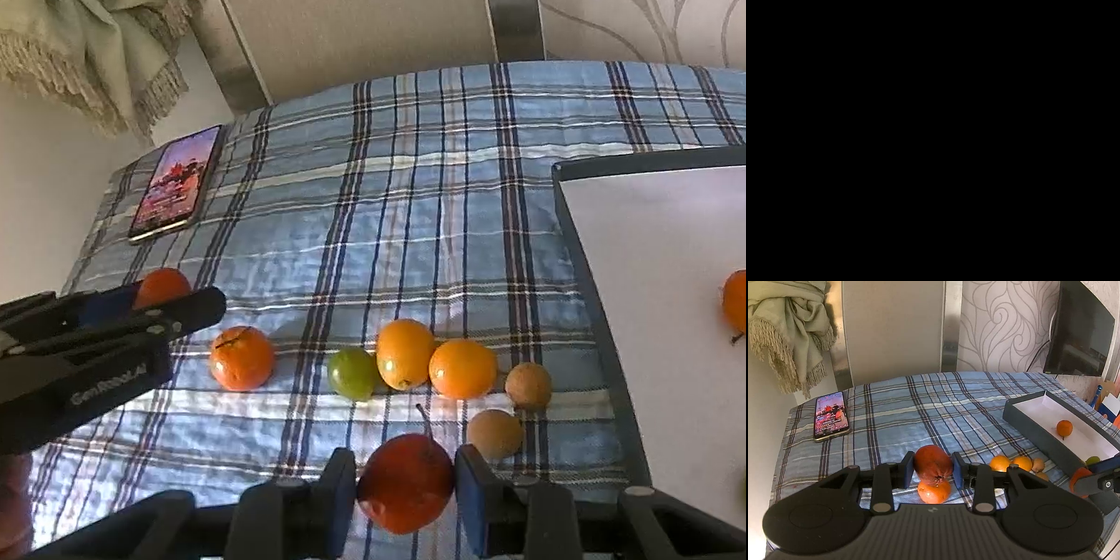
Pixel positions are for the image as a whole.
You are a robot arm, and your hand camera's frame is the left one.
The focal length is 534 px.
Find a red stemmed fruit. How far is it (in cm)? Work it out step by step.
Position in the image: (406, 482)
Edge pixels: (371, 520), (443, 447)
Apparent size = √((443 − 371)² + (520 − 447)²) = 103 px
True size ≈ 2.6 cm
Distance from the camera = focal length × true size / apparent size = 534 × 2.6 / 103 = 13.5 cm
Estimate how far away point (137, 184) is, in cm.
52.2
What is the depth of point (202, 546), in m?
0.081
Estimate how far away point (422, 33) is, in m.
0.517
